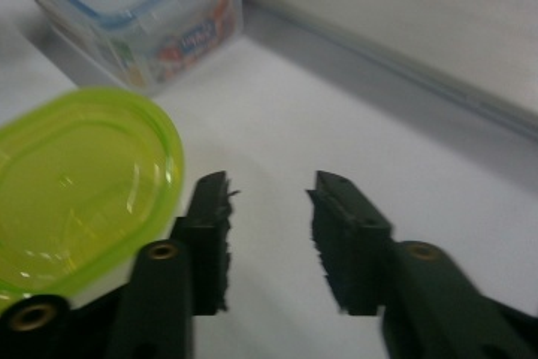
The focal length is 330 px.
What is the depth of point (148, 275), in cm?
6.3
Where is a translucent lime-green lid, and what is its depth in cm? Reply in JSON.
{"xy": [60, 198], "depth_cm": 16.5}
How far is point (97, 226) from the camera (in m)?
0.163
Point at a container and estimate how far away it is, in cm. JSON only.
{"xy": [147, 38], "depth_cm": 20.5}
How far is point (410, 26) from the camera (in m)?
0.240
